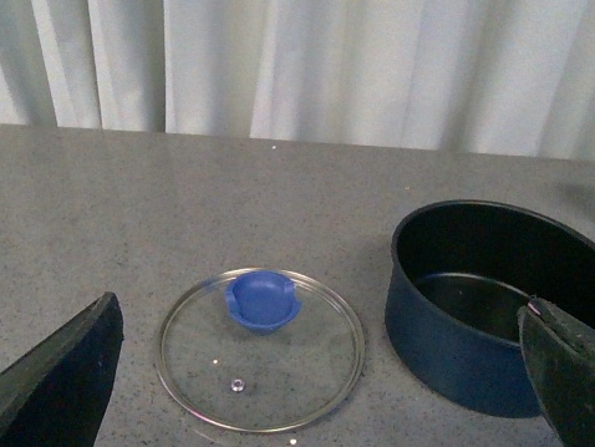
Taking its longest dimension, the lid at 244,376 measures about seventeen centimetres.
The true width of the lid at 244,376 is twelve centimetres.
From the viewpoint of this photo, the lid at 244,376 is thirty-eight centimetres away.
